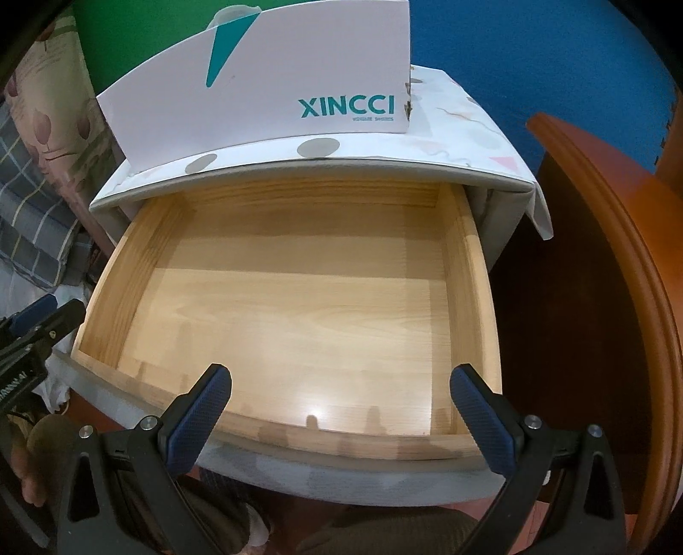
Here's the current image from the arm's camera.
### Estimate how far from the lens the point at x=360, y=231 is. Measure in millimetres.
About 304 millimetres.

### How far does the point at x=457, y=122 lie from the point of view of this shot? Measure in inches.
Estimated at 7.5 inches.

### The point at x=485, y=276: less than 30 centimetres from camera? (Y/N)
Y

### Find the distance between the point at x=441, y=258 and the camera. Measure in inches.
Roughly 10.9 inches from the viewpoint.

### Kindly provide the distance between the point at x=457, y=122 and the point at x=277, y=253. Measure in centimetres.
~24.1 centimetres

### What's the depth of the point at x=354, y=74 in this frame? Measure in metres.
That's 0.135 metres.

